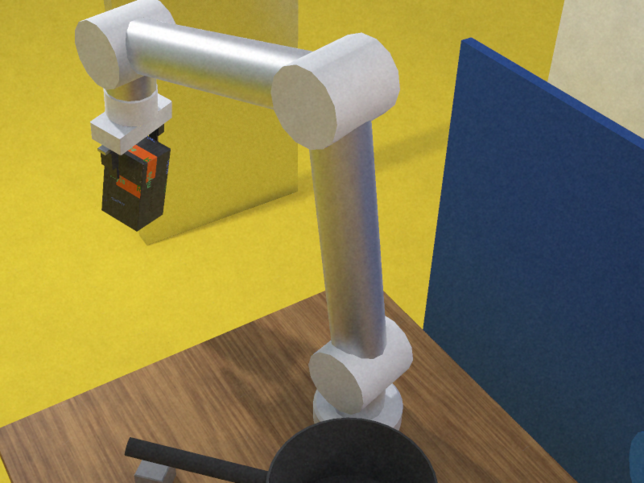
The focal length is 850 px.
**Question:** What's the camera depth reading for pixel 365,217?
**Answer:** 969 mm from the camera.

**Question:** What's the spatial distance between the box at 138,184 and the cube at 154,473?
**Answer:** They're about 436 mm apart.

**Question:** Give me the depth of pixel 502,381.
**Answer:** The depth is 1482 mm.

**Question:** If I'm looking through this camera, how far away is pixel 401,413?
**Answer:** It's 1167 mm away.

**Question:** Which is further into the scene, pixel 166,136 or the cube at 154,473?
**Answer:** Farther: pixel 166,136

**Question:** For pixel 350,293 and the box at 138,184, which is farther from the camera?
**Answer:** I think the box at 138,184.

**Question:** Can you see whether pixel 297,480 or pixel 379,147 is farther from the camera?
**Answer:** Pixel 379,147 is further away.

